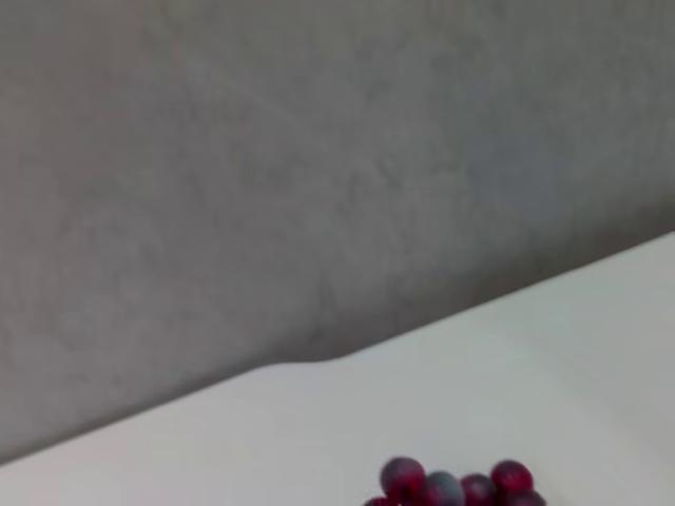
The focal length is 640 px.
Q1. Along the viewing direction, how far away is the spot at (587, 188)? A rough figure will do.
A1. Estimated at 47 centimeters.

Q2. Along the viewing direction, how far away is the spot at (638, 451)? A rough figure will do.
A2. Estimated at 31 centimeters.

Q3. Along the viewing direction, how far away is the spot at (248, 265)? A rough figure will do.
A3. Estimated at 42 centimeters.

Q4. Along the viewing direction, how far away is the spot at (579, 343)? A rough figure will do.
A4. Estimated at 39 centimeters.

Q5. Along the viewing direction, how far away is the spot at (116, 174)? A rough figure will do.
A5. Estimated at 37 centimeters.

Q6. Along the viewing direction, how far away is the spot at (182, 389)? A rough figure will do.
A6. Estimated at 45 centimeters.

